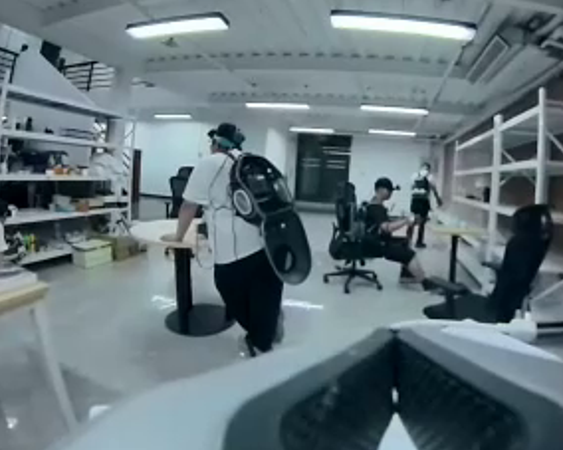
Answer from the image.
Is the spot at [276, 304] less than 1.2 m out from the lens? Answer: No.
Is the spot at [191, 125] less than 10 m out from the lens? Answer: Yes.
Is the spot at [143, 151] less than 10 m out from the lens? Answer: Yes.
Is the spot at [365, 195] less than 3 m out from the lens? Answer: No.
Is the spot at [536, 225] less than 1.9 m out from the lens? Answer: Yes.
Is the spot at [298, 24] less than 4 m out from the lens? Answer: Yes.
